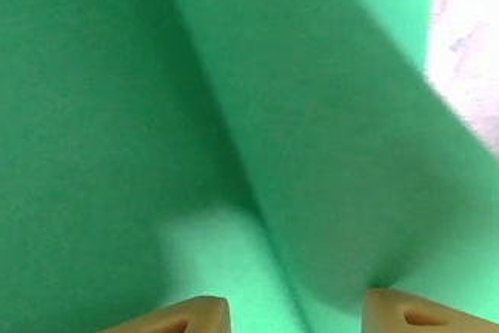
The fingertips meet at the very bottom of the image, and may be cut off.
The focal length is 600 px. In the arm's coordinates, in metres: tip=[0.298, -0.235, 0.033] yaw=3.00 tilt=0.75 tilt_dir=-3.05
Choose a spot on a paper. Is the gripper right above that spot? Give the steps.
Paper: at (187, 40)
Going straight down, the gripper lands at: (221, 268)
Error right in the picture: about -0.005 m
Error up in the picture: about 0.042 m
Picture right, in the arm's axes = (cos(yaw), sin(yaw)) = (cos(3.00), sin(3.00)) = (-0.990, 0.141)
Picture up, in the arm's axes = (-sin(yaw), cos(yaw)) = (-0.141, -0.990)
Move = error right * picture right + error up * picture up = -0.005 * (-0.990, 0.141) + 0.042 * (-0.141, -0.990) = (-0.001, -0.042) m
Target = tip + move = (0.298, -0.235) + (-0.001, -0.042) = (0.297, -0.277) m
Length of the move = sqrt((-0.001)^2 + (-0.042)^2) = 0.042 m
Lined up (within 0.02 m)? 0.042 >= 0.02, so no
